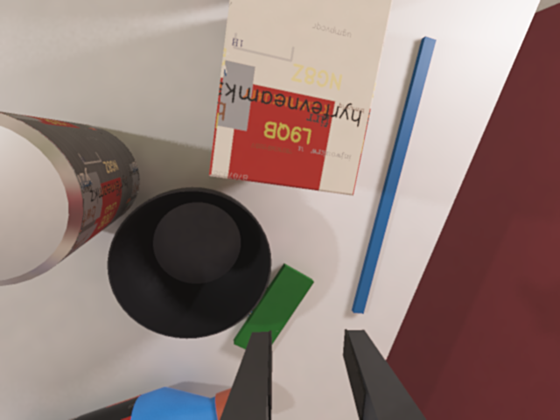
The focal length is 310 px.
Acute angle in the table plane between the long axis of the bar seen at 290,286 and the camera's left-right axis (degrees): 56
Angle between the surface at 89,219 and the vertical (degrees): 0
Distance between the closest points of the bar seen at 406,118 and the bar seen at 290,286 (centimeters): 5
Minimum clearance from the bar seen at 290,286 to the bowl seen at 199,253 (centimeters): 3
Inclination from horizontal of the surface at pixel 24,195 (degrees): 0
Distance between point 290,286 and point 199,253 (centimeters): 8
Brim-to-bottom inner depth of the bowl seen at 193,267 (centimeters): 5
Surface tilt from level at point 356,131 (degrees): 0
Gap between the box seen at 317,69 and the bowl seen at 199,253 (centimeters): 2
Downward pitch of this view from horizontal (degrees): 74
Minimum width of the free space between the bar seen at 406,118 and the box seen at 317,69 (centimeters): 10
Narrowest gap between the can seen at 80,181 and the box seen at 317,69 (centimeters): 6
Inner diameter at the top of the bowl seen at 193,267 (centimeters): 10
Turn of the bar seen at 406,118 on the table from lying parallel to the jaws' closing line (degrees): 77
